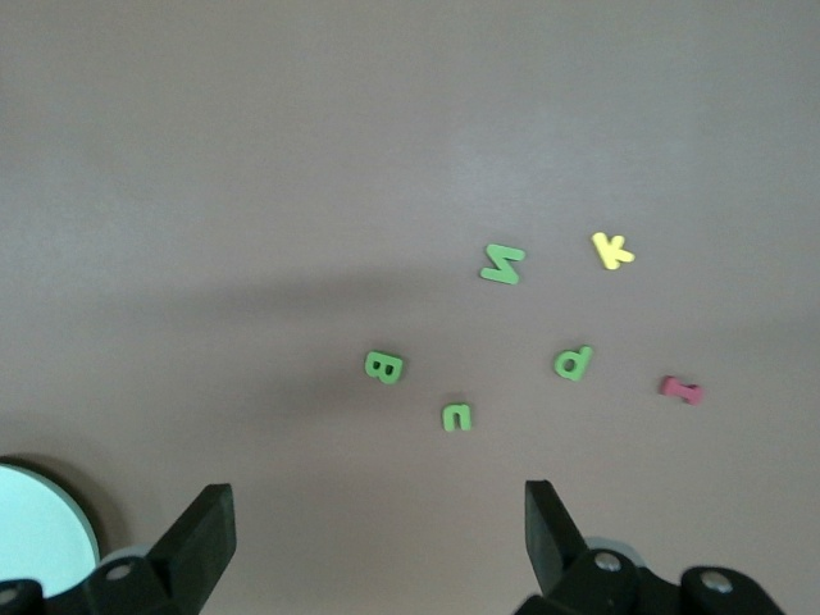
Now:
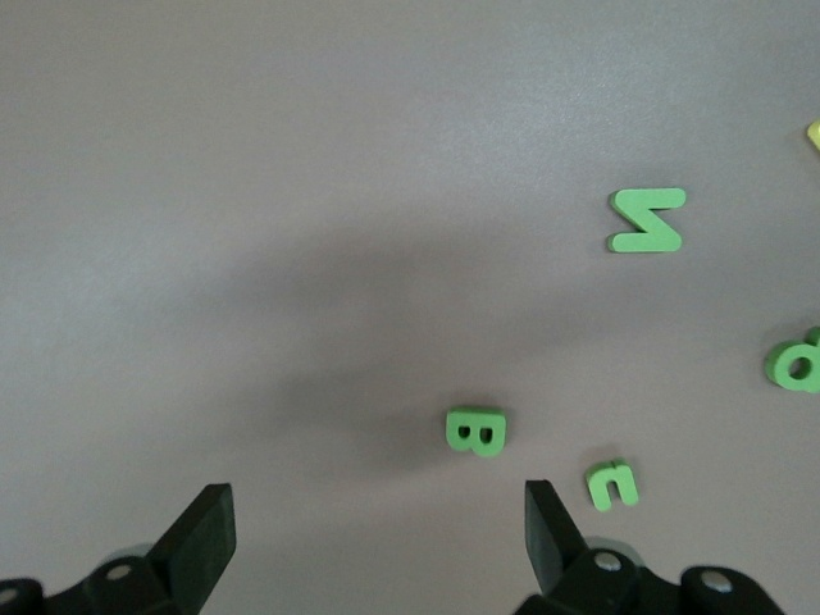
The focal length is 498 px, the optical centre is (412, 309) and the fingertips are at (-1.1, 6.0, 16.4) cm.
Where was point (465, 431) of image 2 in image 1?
[377, 365]
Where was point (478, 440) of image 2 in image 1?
[384, 371]
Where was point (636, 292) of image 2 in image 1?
[490, 303]
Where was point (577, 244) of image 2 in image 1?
[462, 268]
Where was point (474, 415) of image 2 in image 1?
[384, 356]
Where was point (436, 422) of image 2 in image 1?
[361, 358]
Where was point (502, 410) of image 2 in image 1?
[402, 357]
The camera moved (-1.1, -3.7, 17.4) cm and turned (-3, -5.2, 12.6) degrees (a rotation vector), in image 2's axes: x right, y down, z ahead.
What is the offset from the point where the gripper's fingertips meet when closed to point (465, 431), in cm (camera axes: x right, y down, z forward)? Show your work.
In image 1: (377, 365)
Lens distortion: small
With the camera's turn undone = (377, 365) rotated by (3, 5.2, -12.6) degrees = (432, 340)
Parallax in y = 340 - 431 = -91 px
Pixels from centre = 340 - 309 = 31 px
Depth = (focal length * move down - pixels from centre * move ahead) / parallax = (498 * (-3.7) - 31 * 17.4) / (-91) = (-1842.6 - 539.4) / (-91) = -2382 / (-91) = 26.2 cm
Right of the camera = (x - centre x) * depth / focal length = (465 - 412) * 26.2 / 498 = 2.8 cm
Down from the camera = (y - centre y) * depth / focal length = (431 - 309) * 26.2 / 498 = 6.4 cm
From the fingertips = (right, down, depth) - fingertips = (2.8, 6.4, 26.2) - (-1.1, 6.0, 16.4) = (3.9, 0.4, 9.8) cm
If I closed now, would that point be between the fingertips? no
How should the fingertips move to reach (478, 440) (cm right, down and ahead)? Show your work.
In image 1: (384, 371)
Lens distortion: small
With the camera's turn undone = (384, 371) rotated by (3, 5.2, -12.6) degrees = (440, 345)
Parallax in y = 345 - 440 = -95 px
Pixels from centre = 345 - 309 = 36 px
Depth = (focal length * move down - pixels from centre * move ahead) / parallax = (498 * (-3.7) - 36 * 17.4) / (-95) = (-1842.6 - 626.4) / (-95) = -2469 / (-95) = 26.0 cm
Right of the camera = (x - centre x) * depth / focal length = (478 - 412) * 26.0 / 498 = 3.4 cm
Down from the camera = (y - centre y) * depth / focal length = (440 - 309) * 26.0 / 498 = 6.8 cm
From the fingertips = (right, down, depth) - fingertips = (3.4, 6.8, 26.0) - (-1.1, 6.0, 16.4) = (4.5, 0.8, 9.6) cm
If I closed now, would that point be between the fingertips? no
